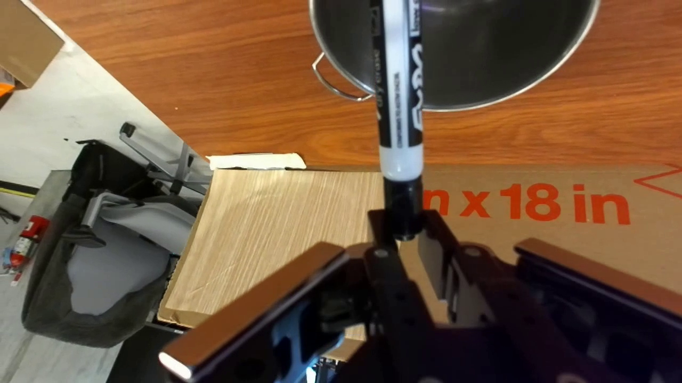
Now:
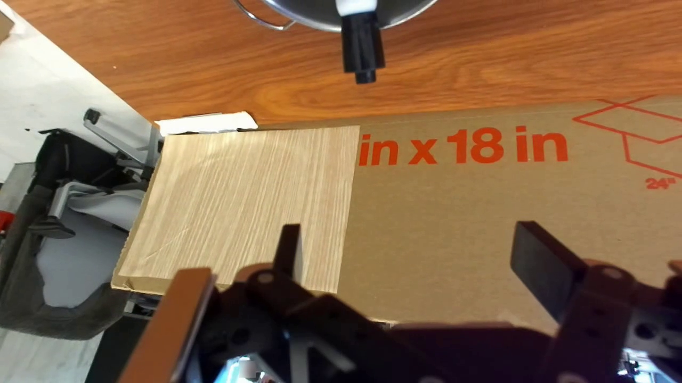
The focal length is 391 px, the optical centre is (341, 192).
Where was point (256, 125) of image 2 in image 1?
[304, 166]
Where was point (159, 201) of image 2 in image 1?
[206, 234]
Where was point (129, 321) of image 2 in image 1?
[151, 331]
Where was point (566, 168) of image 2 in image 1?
[628, 232]
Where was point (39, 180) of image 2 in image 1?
[73, 189]
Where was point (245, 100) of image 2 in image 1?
[298, 143]
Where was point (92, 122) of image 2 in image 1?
[128, 135]
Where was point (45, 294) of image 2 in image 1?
[72, 301]
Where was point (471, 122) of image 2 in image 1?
[526, 177]
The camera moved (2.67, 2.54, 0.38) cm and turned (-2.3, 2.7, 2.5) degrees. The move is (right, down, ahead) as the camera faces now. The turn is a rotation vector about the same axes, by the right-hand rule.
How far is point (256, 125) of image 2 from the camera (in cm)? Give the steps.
Same point in image 1: (304, 166)
Lens distortion: small
Corrected for the turn = (304, 166) rotated by (2.3, -2.7, -2.5) degrees = (284, 152)
Parallax in x = 284 - 256 = 28 px
Pixels from centre = 284 - 341 = -57 px
Depth = (focal length * move right - pixels from centre * move ahead) / parallax = (391 * 2.67 - (-57) * 0.38) / 28 = (1043.97 - (-21.66)) / 28 = 1065.63 / 28 = 38.1 cm
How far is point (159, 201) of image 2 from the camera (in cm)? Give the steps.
Same point in image 1: (206, 234)
Lens distortion: small
Corrected for the turn = (206, 234) rotated by (2.3, -2.7, -2.5) degrees = (187, 225)
Parallax in x = 187 - 159 = 28 px
Pixels from centre = 187 - 341 = -154 px
Depth = (focal length * move right - pixels from centre * move ahead) / parallax = (391 * 2.67 - (-154) * 0.38) / 28 = (1043.97 - (-58.52)) / 28 = 1102.49 / 28 = 39.4 cm
